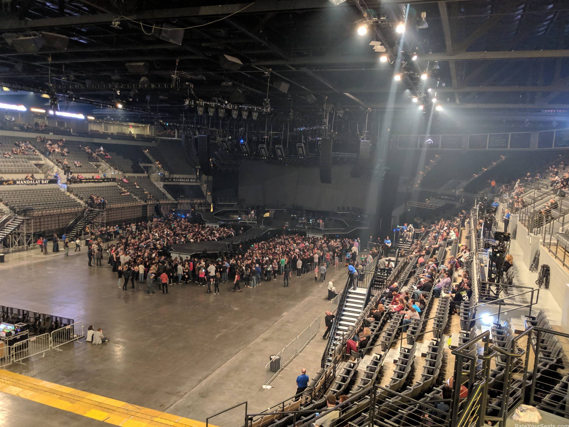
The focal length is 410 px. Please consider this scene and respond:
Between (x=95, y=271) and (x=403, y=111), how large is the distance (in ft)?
59.5

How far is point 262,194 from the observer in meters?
37.6

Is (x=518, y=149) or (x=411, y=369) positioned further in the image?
(x=518, y=149)

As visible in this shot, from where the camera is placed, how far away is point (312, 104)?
20.2m

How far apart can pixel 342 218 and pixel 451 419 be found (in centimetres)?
2851

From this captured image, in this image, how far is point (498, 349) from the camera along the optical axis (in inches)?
149

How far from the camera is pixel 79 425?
7989mm

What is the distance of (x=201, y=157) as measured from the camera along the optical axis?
2868cm

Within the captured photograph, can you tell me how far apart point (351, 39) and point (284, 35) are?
5.76 feet

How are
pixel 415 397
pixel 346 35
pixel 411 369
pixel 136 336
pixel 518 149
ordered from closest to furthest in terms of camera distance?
pixel 415 397 → pixel 411 369 → pixel 346 35 → pixel 136 336 → pixel 518 149

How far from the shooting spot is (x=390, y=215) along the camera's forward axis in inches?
1268

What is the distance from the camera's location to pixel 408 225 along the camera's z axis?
92.0 ft

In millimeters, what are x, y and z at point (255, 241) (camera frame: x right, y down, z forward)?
(-1819, 1751, 25923)

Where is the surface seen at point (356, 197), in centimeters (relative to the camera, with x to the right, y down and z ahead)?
(598, -134, 3402)

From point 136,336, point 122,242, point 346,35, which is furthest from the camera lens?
point 122,242

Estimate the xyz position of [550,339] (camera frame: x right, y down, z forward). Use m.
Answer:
(4.36, 2.07, 6.75)

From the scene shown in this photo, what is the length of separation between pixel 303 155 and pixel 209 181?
600 inches

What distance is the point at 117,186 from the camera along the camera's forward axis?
34.1m

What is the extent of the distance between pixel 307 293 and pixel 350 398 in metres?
12.4

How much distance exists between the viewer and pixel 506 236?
11336 millimetres

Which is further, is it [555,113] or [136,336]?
[555,113]

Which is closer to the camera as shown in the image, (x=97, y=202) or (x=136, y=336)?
(x=136, y=336)

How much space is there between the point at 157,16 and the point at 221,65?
4382 millimetres
